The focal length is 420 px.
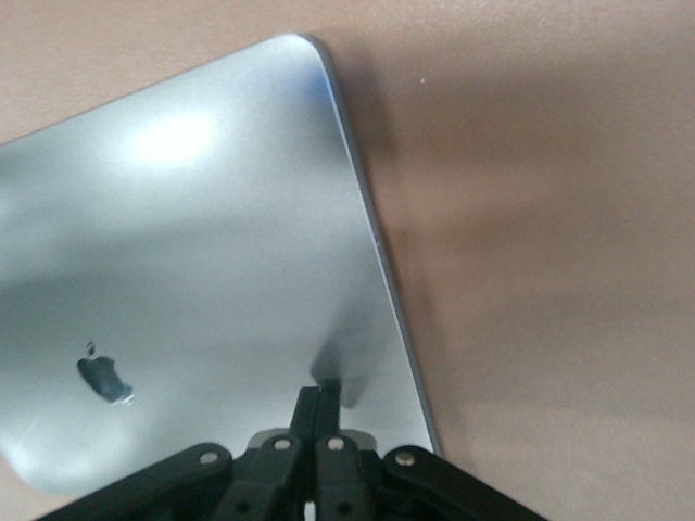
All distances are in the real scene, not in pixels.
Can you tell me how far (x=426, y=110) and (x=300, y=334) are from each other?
0.090 metres

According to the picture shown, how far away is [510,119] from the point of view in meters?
0.112

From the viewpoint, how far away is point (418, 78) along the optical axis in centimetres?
11.5

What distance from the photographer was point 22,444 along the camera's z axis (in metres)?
0.272

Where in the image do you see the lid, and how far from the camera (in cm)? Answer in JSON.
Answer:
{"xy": [197, 250], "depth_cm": 15.5}

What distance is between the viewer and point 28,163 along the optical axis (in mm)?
161

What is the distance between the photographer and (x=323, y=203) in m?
0.131

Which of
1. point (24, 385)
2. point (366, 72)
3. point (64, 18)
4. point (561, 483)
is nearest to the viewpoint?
point (366, 72)

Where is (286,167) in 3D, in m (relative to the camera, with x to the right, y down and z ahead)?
(-0.020, -0.029, 0.129)

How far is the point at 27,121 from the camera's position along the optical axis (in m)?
0.161

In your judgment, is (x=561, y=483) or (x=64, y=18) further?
(x=561, y=483)

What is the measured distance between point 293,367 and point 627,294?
11.8cm

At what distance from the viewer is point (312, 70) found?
0.372 feet

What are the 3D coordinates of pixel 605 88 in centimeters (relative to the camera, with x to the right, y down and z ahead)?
(6.3, -4.3, 10.3)

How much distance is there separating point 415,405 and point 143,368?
0.128 m

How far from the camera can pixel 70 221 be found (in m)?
0.168

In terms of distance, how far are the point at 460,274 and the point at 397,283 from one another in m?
0.021

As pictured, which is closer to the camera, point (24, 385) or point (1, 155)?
point (1, 155)
